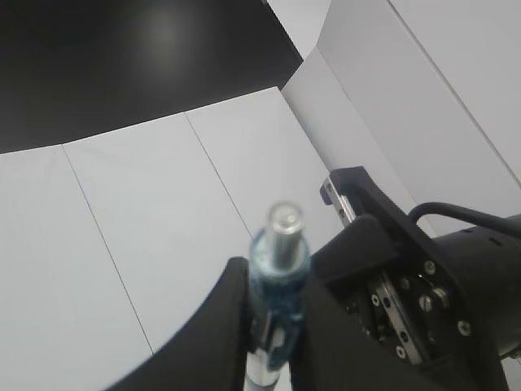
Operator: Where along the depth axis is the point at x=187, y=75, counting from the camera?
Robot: 1.7 meters.
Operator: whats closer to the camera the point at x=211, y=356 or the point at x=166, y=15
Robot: The point at x=211, y=356.
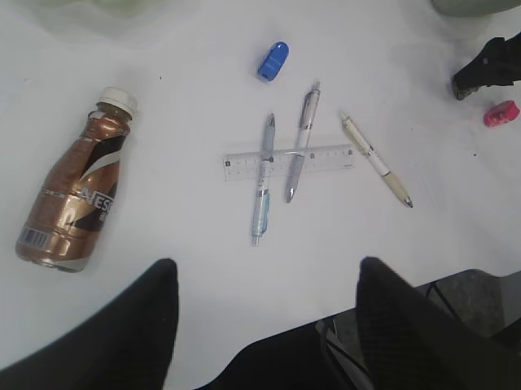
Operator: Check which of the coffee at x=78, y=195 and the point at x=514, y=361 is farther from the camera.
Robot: The coffee at x=78, y=195.
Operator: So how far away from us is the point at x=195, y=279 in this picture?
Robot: 0.4 meters.
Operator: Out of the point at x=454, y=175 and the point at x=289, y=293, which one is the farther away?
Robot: The point at x=454, y=175.
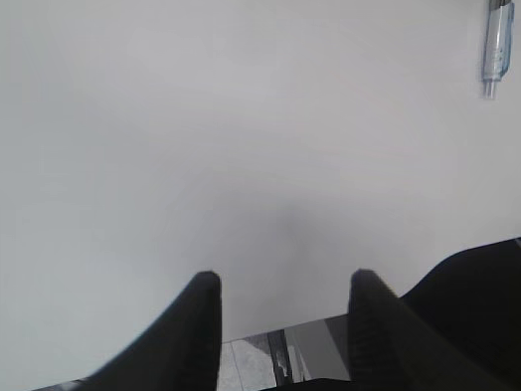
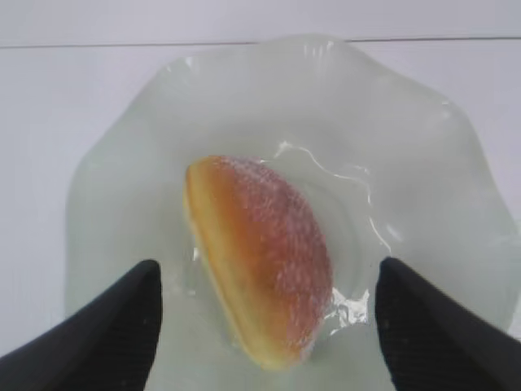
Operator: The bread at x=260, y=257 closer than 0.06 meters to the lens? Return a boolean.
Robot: False
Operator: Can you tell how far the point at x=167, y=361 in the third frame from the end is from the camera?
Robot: 0.1 meters.
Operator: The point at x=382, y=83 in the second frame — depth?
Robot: 0.5 meters.
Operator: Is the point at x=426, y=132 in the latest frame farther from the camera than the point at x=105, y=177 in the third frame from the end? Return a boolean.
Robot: False
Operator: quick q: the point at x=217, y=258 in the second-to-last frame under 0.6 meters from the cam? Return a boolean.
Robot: True
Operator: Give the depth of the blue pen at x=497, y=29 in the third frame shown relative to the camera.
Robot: 0.3 meters.
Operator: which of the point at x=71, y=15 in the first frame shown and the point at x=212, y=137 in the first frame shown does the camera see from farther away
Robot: The point at x=71, y=15 in the first frame shown.
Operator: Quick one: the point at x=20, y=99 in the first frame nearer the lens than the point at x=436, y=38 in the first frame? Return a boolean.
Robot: False
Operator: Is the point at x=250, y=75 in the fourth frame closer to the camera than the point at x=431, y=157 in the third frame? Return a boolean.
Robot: True
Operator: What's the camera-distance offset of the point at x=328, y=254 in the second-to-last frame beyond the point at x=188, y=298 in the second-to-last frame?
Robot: 0.2 meters.
